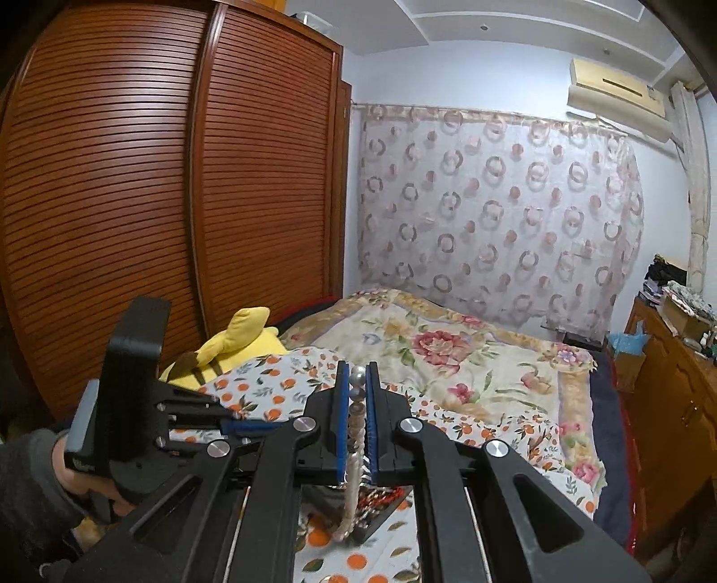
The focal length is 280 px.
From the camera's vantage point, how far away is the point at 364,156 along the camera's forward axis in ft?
6.918

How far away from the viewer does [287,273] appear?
120.3 centimetres

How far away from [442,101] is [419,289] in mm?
1569

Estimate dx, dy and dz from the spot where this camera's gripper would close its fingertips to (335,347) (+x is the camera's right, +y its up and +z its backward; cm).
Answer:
(-8.3, -13.3, -91.5)

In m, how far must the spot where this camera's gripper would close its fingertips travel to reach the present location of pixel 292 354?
0.654

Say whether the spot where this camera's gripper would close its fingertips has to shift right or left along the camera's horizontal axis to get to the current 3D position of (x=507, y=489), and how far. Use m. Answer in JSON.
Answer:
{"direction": "right", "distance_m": 0.035}

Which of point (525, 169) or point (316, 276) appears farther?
point (525, 169)

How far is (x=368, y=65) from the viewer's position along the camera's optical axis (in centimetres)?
178.0

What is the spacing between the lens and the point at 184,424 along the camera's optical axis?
171 mm

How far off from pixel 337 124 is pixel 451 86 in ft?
3.904

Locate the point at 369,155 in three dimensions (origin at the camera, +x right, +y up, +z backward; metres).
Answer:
(0.101, 1.232, -2.085)

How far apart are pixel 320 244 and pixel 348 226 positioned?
1.062 m

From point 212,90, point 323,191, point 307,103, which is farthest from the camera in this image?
point 323,191

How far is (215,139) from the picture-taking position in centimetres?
70.9

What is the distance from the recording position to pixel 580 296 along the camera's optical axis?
1.515 metres

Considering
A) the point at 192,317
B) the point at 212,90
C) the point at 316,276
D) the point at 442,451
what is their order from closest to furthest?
1. the point at 442,451
2. the point at 212,90
3. the point at 192,317
4. the point at 316,276

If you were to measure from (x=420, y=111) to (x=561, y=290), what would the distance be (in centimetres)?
172.2

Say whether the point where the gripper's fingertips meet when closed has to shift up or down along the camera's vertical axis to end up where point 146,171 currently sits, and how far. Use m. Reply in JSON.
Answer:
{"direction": "up", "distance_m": 0.428}

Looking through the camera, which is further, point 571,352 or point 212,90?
point 571,352

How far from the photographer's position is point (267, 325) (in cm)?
115.5

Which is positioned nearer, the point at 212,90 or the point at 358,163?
the point at 212,90

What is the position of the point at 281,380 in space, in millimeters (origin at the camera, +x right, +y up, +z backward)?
(-144, -146, -496)

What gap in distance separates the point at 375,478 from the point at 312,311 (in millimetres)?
1269

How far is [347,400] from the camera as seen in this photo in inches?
3.69

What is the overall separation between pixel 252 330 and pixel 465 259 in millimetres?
1723

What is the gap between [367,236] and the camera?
2342mm

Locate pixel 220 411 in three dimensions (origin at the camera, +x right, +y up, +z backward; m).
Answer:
(-0.110, -0.088, -0.191)
